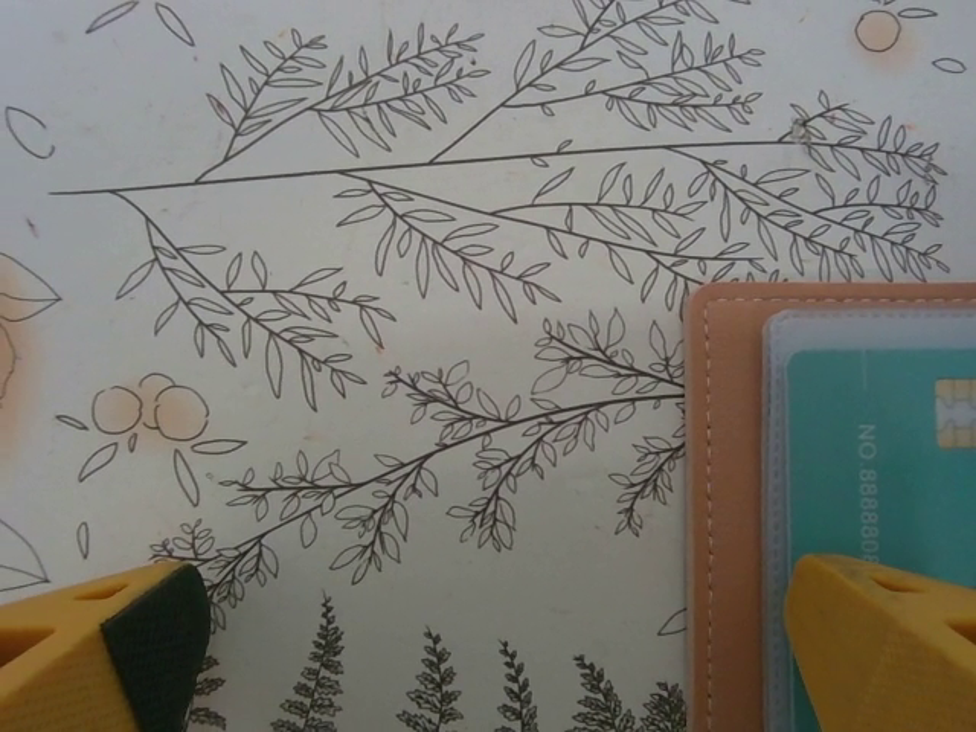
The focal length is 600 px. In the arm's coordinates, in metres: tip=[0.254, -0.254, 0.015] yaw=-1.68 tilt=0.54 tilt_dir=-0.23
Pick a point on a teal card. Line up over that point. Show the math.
Teal card: at (873, 443)
Going straight down, the gripper lands at: (490, 577)
Gap right in the picture ≈ 0.063 m
Gap up in the picture ≈ 0.021 m
Picture right, in the arm's axes = (cos(yaw), sin(yaw)) = (cos(-1.68), sin(-1.68)) = (-0.109, -0.994)
Picture up, in the arm's axes = (-sin(yaw), cos(yaw)) = (0.994, -0.109)
Move = gap right × picture right + gap up × picture up = 0.063 × (-0.109, -0.994) + 0.021 × (0.994, -0.109) = (0.014, -0.065) m
Goal = tip + move = (0.254, -0.254) + (0.014, -0.065) = (0.268, -0.319) m
Distance to move = √(0.014² + (-0.065)²) = 0.066 m
Lined up before moving (within 0.02 m)? 0.066 ≥ 0.02, so no
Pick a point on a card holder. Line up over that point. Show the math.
Card holder: at (729, 488)
Going straight down, the gripper lands at: (490, 577)
Gap right in the picture ≈ 0.042 m
Gap up in the picture ≈ 0.014 m
Picture right, in the arm's axes = (cos(yaw), sin(yaw)) = (cos(-1.68), sin(-1.68)) = (-0.109, -0.994)
Picture up, in the arm's axes = (-sin(yaw), cos(yaw)) = (0.994, -0.109)
Move = gap right × picture right + gap up × picture up = 0.042 × (-0.109, -0.994) + 0.014 × (0.994, -0.109) = (0.009, -0.043) m
Goal = tip + move = (0.254, -0.254) + (0.009, -0.043) = (0.263, -0.297) m
Distance to move = √(0.009² + (-0.043)²) = 0.044 m
Lined up before moving (within 0.02 m)? 0.044 ≥ 0.02, so no
